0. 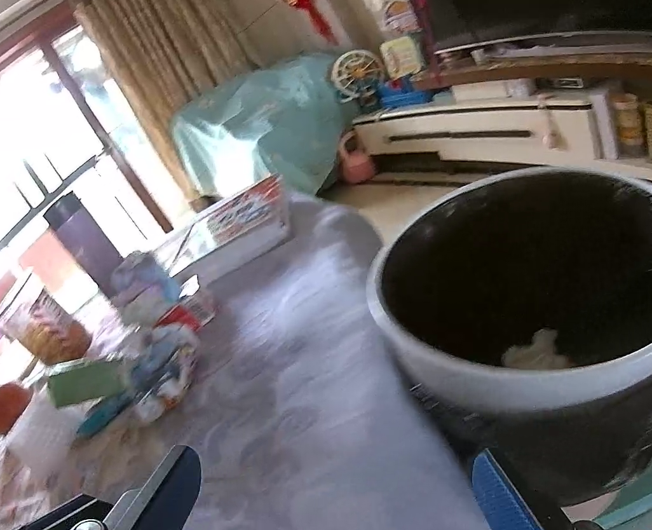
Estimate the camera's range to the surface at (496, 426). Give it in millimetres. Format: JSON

{"result_mm": 130}

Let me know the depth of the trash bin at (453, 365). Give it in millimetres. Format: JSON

{"result_mm": 137}

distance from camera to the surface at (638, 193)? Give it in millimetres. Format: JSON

{"result_mm": 179}

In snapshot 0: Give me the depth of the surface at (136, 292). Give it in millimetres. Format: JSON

{"result_mm": 317}

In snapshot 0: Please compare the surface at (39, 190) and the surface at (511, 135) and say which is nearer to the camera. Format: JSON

{"result": "surface at (511, 135)"}

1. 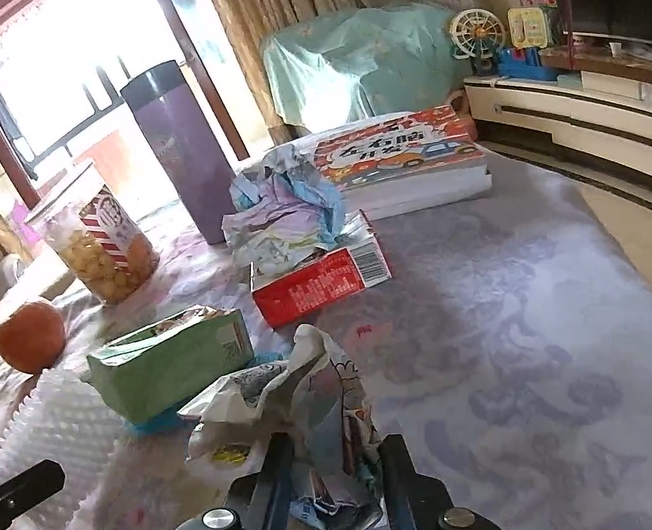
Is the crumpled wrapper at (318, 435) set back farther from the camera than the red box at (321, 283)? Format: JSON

{"result": false}

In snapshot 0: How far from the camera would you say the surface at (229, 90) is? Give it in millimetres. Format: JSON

{"result_mm": 2016}

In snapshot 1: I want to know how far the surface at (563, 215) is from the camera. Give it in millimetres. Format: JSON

{"result_mm": 201}

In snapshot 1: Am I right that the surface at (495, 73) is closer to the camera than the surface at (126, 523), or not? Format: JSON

{"result": false}

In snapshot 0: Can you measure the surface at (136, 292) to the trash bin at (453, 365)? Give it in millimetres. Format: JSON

{"result_mm": 281}

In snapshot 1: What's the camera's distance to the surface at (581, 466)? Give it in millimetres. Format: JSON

{"result_mm": 94}

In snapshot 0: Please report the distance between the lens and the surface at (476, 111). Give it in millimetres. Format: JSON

{"result_mm": 1178}

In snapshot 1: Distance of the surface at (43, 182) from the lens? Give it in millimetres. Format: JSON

{"result_mm": 2444}

